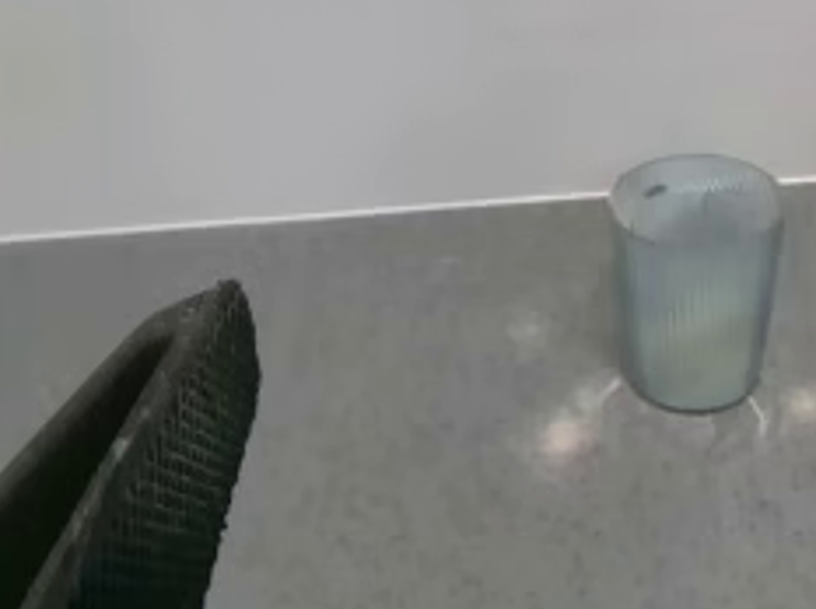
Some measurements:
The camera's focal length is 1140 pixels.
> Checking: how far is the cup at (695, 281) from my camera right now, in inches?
It's roughly 19.9 in from the lens.
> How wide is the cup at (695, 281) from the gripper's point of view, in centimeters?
About 7.5 cm.
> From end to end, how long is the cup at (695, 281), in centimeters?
It measures roughly 12.8 cm.
